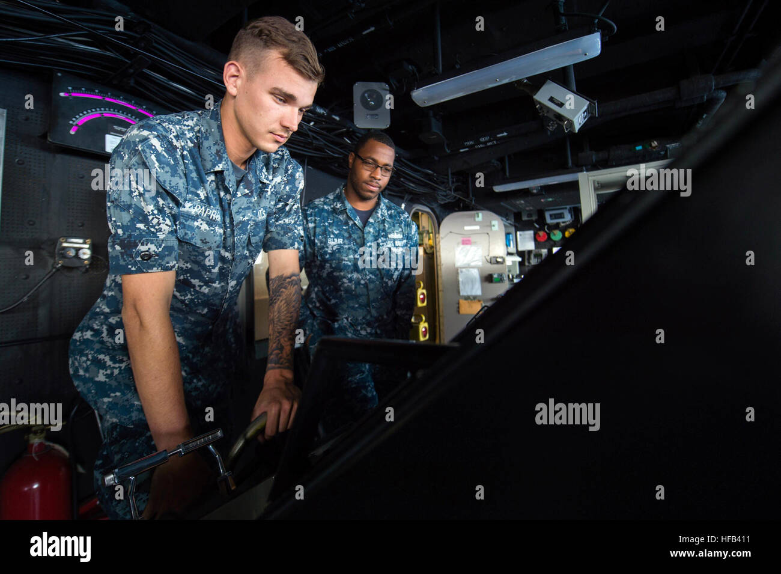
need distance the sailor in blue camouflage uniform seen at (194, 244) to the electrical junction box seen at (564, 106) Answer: 144.9 centimeters
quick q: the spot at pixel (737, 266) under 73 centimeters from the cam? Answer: yep
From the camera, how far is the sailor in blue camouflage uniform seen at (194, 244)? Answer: 86.9 centimeters
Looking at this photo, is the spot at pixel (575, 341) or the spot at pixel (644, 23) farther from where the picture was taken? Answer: the spot at pixel (644, 23)
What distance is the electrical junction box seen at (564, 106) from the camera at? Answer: 157.9 centimeters
